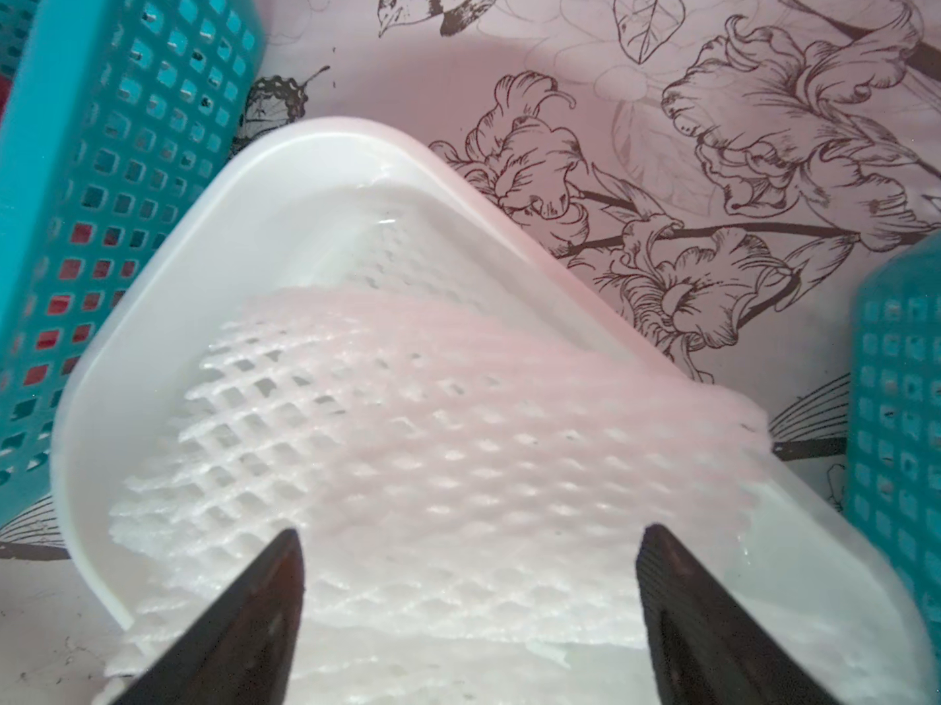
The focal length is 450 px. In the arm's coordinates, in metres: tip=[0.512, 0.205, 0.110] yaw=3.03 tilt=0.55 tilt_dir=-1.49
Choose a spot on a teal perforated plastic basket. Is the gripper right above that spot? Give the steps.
Teal perforated plastic basket: pixel (105, 5)
Where the gripper would land: (499, 448)
Offset right in the picture ≈ -0.081 m
Offset up in the picture ≈ 0.112 m
Picture right, in the arm's axes = (cos(yaw), sin(yaw)) = (cos(3.03), sin(3.03)) = (-0.994, 0.111)
Picture up, in the arm's axes = (-sin(yaw), cos(yaw)) = (-0.111, -0.994)
Move = offset right · picture right + offset up · picture up = -0.081 · (-0.994, 0.111) + 0.112 · (-0.111, -0.994) = (0.068, -0.120) m
Goal = tip + move = (0.512, 0.205) + (0.068, -0.120) = (0.580, 0.085) m
Length of the move = √(0.068² + (-0.120)²) = 0.138 m
Lined up (within 0.02 m)? 0.138 ≥ 0.02, so no
